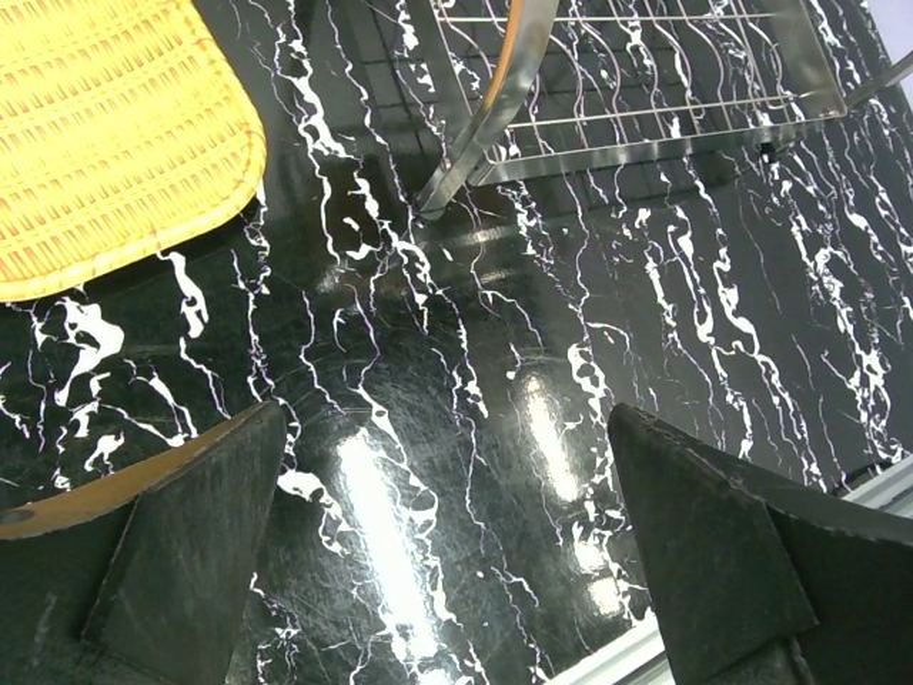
Which way must the dish rack at <604, 82> move to be centred horizontally in the photo, right or left? left
Which sideways direction is toward the woven plate at <134, 141> for the gripper, left or right? left
Moving the woven plate at <134, 141> so it sits at the dish rack at <604, 82>: farther from the camera, or closer to the camera? farther
